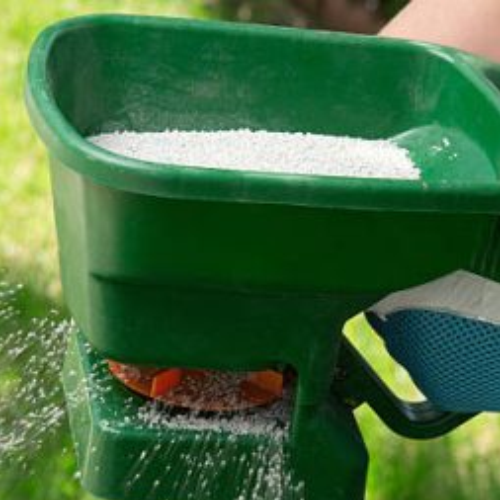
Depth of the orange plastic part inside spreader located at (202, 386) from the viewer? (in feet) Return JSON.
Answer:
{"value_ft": 4.6}
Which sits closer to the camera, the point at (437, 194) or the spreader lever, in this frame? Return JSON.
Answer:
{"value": "point at (437, 194)"}
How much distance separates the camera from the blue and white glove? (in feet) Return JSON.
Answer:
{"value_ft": 4.5}
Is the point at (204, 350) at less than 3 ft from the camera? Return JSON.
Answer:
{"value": false}
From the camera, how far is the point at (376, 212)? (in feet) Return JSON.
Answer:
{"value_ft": 4.1}
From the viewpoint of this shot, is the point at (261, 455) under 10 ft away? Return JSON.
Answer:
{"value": true}
